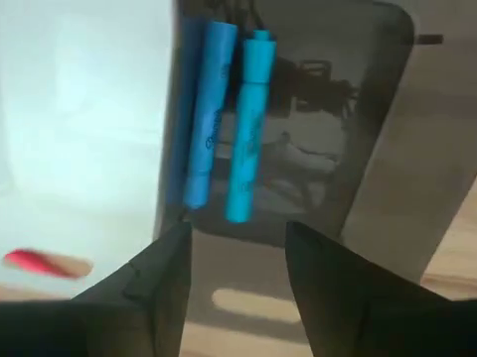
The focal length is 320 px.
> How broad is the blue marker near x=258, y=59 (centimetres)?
roughly 1.6 cm
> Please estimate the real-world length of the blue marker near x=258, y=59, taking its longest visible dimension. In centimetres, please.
roughly 12.3 cm
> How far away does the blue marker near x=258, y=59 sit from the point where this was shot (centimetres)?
roughly 18.5 cm
